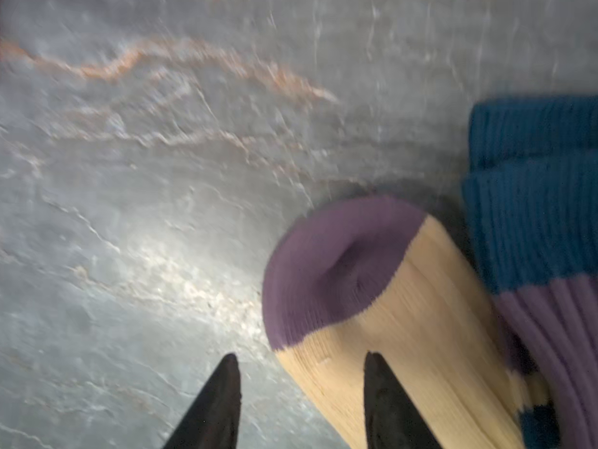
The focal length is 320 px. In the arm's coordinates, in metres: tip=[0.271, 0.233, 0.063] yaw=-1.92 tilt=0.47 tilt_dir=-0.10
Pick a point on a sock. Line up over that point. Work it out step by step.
Sock: at (372, 284)
Spot straight below the gripper: (311, 328)
Error right in the picture ≈ 0.024 m
Error up in the picture ≈ 0.017 m
Picture right, in the arm's axes = (cos(yaw), sin(yaw)) = (cos(-1.92), sin(-1.92)) = (-0.342, -0.940)
Picture up, in the arm's axes = (-sin(yaw), cos(yaw)) = (0.940, -0.342)
Move = error right * picture right + error up * picture up = 0.024 * (-0.342, -0.940) + 0.017 * (0.940, -0.342) = (0.008, -0.028) m
New position = tip + move = (0.271, 0.233) + (0.008, -0.028) = (0.279, 0.205) m
Length of the move = sqrt(0.008^2 + (-0.028)^2) = 0.029 m
Lined up before moving (within 0.02 m)? 0.029 >= 0.02, so no
